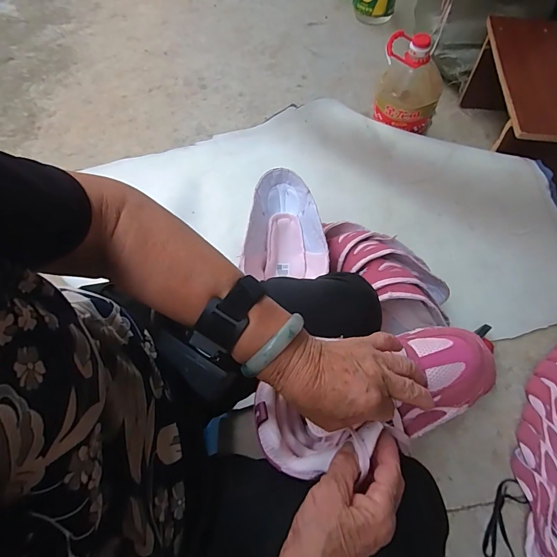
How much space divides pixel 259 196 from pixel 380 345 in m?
0.40

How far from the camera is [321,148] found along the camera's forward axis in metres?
0.97

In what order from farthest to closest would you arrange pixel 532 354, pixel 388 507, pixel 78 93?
pixel 78 93, pixel 532 354, pixel 388 507

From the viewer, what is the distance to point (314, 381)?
298mm

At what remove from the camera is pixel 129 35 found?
1.34m

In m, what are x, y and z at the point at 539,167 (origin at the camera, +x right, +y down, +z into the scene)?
(0.594, -0.252, 0.752)

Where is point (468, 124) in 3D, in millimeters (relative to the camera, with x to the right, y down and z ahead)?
(606, -491, 1060)

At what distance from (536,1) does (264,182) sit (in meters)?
1.04

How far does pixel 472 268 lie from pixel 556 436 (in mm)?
390

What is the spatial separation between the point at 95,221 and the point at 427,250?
0.83 metres

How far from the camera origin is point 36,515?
22.5 centimetres

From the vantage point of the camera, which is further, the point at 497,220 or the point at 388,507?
the point at 497,220

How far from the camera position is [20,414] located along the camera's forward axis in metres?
0.21

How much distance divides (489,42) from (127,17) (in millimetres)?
1349

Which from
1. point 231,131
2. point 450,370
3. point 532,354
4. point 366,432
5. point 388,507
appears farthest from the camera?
point 231,131

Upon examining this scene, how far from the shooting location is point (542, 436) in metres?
0.67

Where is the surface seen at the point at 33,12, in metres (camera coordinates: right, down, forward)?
(-0.962, -1.059, 1.426)

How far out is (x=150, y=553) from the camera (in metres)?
0.30

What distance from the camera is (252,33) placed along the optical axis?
1.34m

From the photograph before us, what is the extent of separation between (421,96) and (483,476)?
2.724 ft

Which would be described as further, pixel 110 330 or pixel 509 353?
pixel 509 353

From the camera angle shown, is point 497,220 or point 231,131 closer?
point 497,220

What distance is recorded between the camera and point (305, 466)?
0.35 meters
